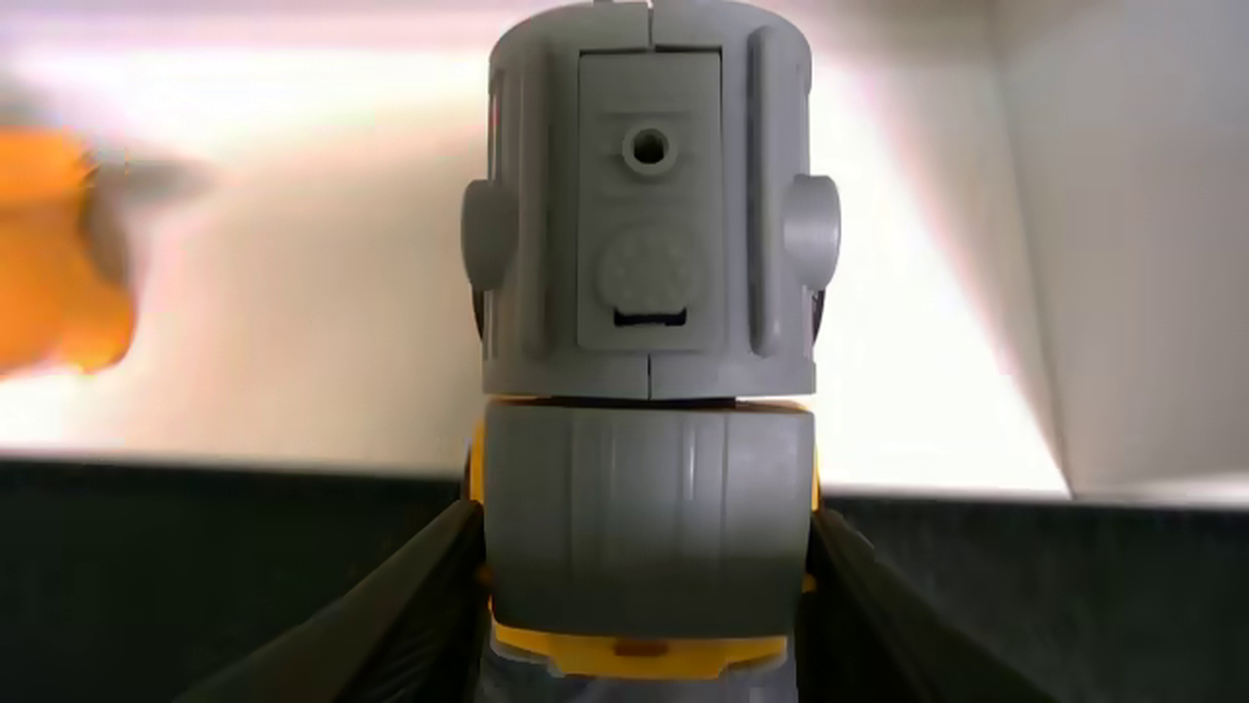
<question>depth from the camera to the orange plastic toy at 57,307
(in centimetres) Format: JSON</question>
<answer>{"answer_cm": 16.3}</answer>
